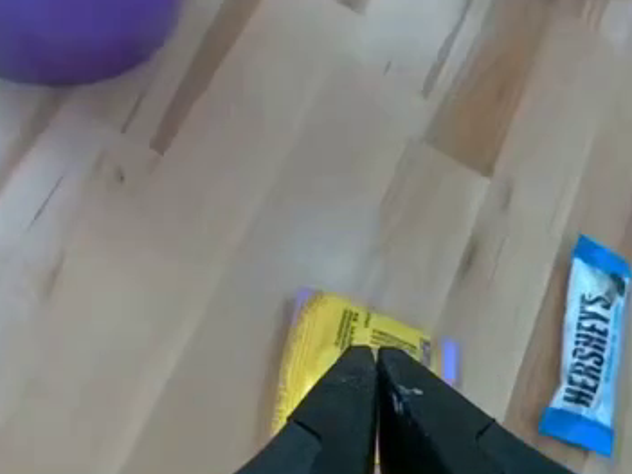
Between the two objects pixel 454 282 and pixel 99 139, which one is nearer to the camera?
pixel 99 139

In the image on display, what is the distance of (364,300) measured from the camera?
0.805ft

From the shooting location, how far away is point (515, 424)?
0.806 feet

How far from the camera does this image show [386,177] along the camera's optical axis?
264 millimetres

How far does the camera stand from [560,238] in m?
0.279

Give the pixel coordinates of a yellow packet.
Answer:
[350, 346]

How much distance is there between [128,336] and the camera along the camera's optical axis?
0.715 ft

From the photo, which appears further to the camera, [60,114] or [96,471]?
[60,114]

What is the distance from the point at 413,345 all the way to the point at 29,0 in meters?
0.178

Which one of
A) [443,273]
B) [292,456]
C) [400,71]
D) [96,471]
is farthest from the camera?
[400,71]

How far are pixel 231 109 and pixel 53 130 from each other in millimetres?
72

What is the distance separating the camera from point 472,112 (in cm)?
28.6

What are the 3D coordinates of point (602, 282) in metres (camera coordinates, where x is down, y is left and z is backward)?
(0.021, -0.131, -0.262)

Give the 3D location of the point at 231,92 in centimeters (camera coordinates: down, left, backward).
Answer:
(-6.2, 3.6, -25.7)

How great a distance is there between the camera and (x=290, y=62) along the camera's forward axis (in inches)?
10.59

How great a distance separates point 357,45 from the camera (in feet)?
0.921

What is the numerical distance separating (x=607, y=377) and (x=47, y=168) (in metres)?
0.247

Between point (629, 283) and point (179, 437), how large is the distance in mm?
213
